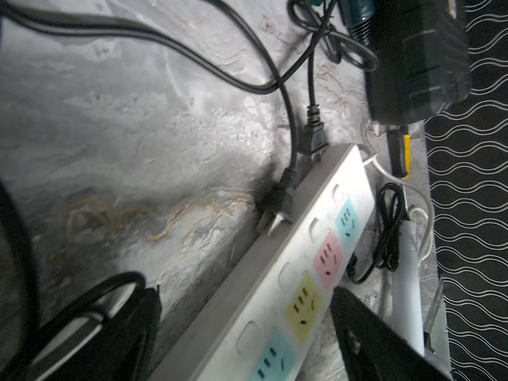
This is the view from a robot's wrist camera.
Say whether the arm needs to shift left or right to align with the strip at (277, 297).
right

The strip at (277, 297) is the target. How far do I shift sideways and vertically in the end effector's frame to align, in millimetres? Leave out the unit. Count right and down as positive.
(19, 36)

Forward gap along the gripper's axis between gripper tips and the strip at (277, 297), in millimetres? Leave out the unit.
27

